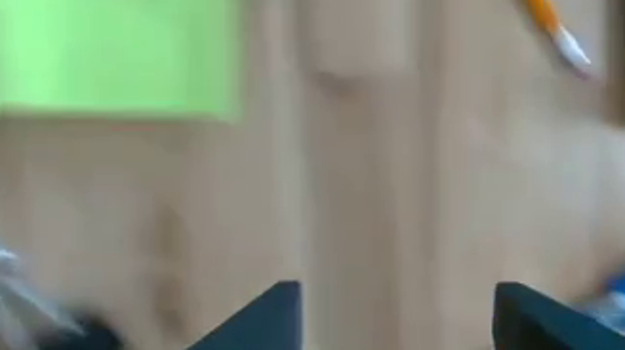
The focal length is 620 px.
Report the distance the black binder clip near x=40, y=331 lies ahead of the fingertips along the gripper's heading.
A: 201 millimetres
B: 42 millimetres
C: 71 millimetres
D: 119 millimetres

C: 71 millimetres

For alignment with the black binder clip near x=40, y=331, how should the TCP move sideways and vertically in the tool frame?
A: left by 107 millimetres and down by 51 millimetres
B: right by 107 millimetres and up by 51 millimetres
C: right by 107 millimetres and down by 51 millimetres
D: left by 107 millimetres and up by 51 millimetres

A: left by 107 millimetres and down by 51 millimetres

